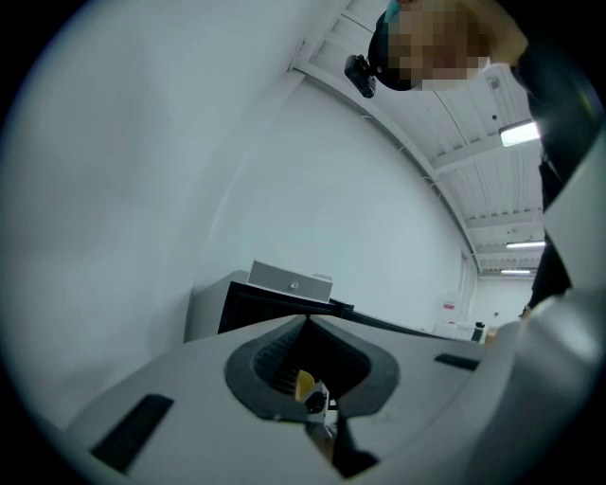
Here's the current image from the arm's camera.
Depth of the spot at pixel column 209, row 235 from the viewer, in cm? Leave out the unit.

59.4

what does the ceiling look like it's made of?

Ribbed metal panels

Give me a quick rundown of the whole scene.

Fisheye view inside a plain white room with a ribbed ceiling and strip lights. A pale gripper body with a black-rimmed opening fills the bottom, and a grey box with a small round knob or lock sits behind it. A person in dark clothing with a blurred face and a head-mounted device leans in at the upper right.

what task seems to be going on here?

Unclear, maybe handling a small yellow item

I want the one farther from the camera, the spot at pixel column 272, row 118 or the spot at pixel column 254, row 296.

spot at pixel column 272, row 118

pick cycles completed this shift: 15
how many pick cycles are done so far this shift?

15 pick cycles

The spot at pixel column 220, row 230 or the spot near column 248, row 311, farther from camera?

spot at pixel column 220, row 230

